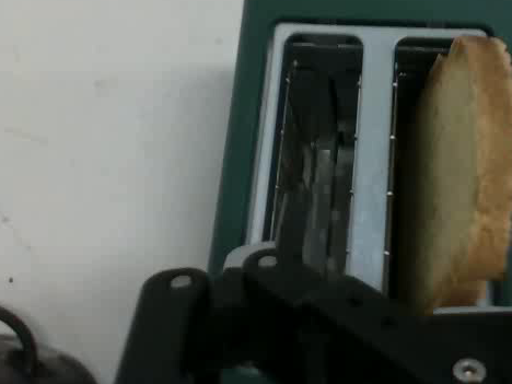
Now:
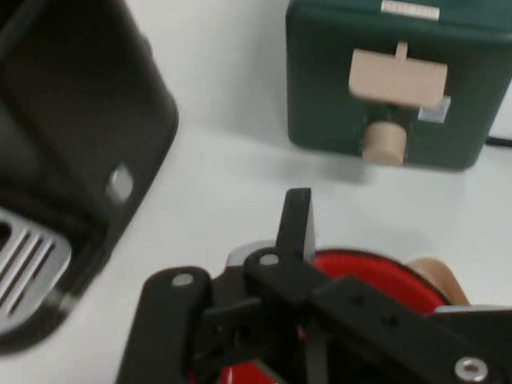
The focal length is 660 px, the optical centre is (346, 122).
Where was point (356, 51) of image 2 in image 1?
out of view
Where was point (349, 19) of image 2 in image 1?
out of view
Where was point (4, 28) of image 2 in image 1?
out of view
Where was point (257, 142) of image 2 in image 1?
out of view
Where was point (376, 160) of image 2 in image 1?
out of view
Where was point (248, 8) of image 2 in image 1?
[186, 226]
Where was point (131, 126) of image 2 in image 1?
out of view
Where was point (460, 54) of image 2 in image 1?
out of view
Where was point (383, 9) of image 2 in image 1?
out of view
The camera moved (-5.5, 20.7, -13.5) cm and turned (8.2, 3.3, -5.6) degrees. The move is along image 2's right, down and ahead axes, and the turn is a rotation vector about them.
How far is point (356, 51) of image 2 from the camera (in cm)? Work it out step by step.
In image 1: out of view, so can't triangulate
Depth ≈ 34.2 cm
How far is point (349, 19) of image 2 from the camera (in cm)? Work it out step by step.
In image 1: out of view, so can't triangulate
Depth ≈ 34.0 cm
